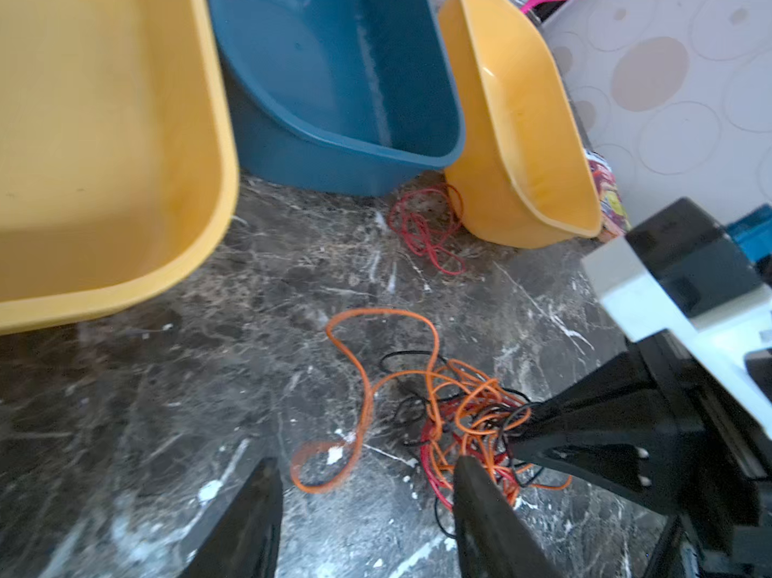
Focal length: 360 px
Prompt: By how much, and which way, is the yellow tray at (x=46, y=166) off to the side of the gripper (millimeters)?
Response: My estimate is 133 mm to the left.

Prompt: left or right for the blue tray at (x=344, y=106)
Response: Looks like left.

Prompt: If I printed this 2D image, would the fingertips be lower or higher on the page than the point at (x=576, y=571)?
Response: In the 2D image, the fingertips appear higher than the point at (x=576, y=571).

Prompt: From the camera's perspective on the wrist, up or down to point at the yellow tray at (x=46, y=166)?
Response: Shift up, then it points at the yellow tray at (x=46, y=166).

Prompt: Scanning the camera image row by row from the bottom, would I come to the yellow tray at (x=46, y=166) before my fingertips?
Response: No.

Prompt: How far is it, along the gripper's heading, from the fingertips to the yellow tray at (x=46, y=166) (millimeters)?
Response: Something like 96 mm.

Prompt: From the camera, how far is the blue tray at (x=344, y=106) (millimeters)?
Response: Maybe 273 mm.

